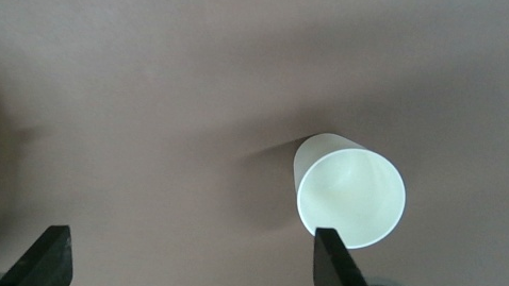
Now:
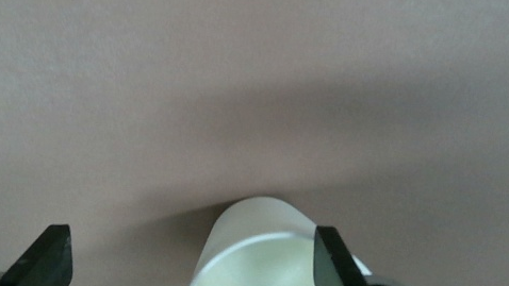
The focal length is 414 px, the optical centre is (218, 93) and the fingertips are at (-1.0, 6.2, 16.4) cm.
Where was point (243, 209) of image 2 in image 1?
[311, 142]
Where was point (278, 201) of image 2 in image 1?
[333, 134]
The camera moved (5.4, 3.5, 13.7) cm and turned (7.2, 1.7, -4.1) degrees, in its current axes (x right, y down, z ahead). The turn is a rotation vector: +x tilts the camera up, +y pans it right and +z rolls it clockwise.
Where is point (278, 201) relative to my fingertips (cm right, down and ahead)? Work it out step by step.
In image 1: (333, 134)
Lens distortion: small
Without the rotation = (333, 134) rotated by (-7.2, -1.7, 4.1) degrees = (317, 195)
Shift in x = 317 - 278 = 39 px
Pixels from centre = 317 - 218 = 99 px
Depth = (focal length * move right - pixels from centre * move ahead) / shift = (414 * 5.4 - 99 * 13.7) / 39 = (2235.6 - 1356.3) / 39 = 879.3 / 39 = 22.5 cm
Right of the camera = (x - centre x) * depth / focal length = (278 - 218) * 22.5 / 414 = 3.3 cm
Down from the camera = (y - centre y) * depth / focal length = (201 - 93) * 22.5 / 414 = 5.9 cm
From the fingertips = (right, down, depth) - fingertips = (3.3, 5.9, 22.5) - (-1.0, 6.2, 16.4) = (4.3, -0.3, 6.1) cm
Between the fingers? no
